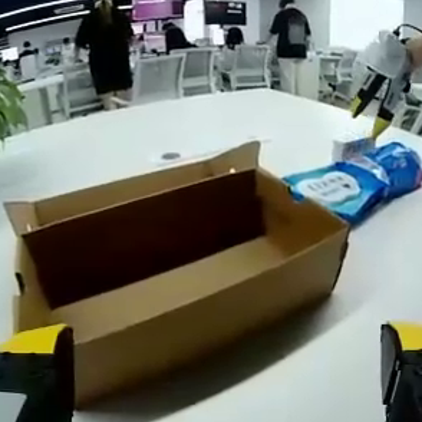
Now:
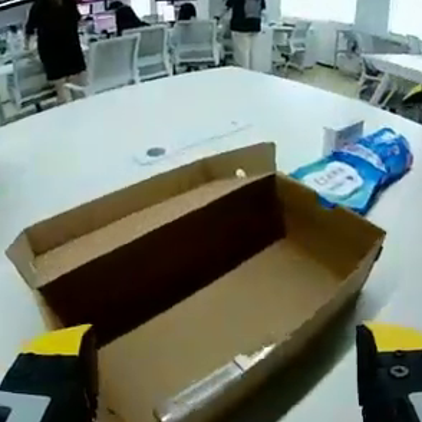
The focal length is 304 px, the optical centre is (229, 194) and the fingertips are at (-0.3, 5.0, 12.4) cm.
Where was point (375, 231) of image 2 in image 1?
[336, 223]
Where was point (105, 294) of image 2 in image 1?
[84, 258]
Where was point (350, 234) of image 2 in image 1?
[313, 226]
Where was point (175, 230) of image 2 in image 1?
[156, 209]
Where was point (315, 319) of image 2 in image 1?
[261, 300]
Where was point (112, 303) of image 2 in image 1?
[91, 267]
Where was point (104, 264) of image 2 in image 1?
[81, 226]
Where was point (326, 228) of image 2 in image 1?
[295, 222]
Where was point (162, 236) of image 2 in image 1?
[142, 212]
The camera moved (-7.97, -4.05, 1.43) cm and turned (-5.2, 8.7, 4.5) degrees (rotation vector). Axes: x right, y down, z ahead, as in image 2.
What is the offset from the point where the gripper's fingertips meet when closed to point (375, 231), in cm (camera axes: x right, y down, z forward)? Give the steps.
Match in image 1: (336, 223)
Lens distortion: too large to triangulate
Estimated depth ≈ 27.1 cm
Right of the camera ≈ 14.3 cm
Down from the camera ≈ 3.7 cm
From the fingertips = (right, down, depth) − fingertips = (14.3, 3.7, 27.1) − (-0.3, 5.0, 12.4) = (14.6, -1.3, 14.7) cm
Between the fingers? no
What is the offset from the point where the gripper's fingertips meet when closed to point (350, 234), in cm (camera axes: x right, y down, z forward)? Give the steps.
Match in image 1: (313, 226)
Lens distortion: small
Corrected for the turn = (313, 226) rotated by (5.2, -8.7, -4.5) degrees = (266, 193)
Parallax in x = 266 − 350 = -84 px
Pixels from centre = 266 − 229 = 37 px
Depth = (focal length × move right − pixels from centre × move ahead) / parallax = (304 × (-7.97) − 37 × 1.43) / (-84) = (-2422.88 − 52.91) / (-84) = -2475.79 / (-84) = 29.5 cm
Right of the camera ≈ 12.5 cm
Down from the camera ≈ 4.2 cm
From the fingertips = (right, down, depth) − fingertips = (12.5, 4.2, 29.5) − (-0.3, 5.0, 12.4) = (12.8, -0.8, 17.1) cm
Between the fingers? no
